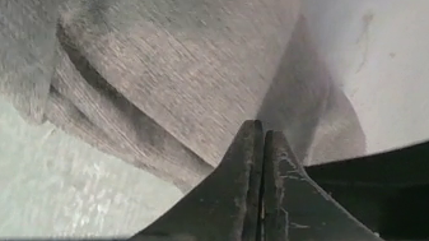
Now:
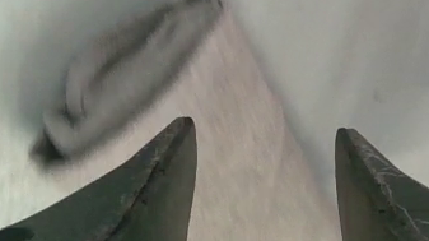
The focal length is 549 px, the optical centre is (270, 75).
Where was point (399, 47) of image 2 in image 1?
out of view
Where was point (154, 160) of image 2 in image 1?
on the gripper
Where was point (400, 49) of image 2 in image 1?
out of view
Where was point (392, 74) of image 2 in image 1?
out of view
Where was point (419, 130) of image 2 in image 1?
out of view
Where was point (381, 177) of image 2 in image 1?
on the gripper
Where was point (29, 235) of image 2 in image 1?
on the gripper
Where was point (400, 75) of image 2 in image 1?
out of view
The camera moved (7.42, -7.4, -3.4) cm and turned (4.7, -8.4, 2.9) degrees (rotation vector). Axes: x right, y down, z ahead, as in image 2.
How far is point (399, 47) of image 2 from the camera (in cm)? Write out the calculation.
In image 1: out of view, so can't triangulate
Depth ~ 32.3 cm
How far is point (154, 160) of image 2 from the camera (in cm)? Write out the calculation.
In image 1: it moves with the camera, so can't triangulate
Depth ~ 11.4 cm
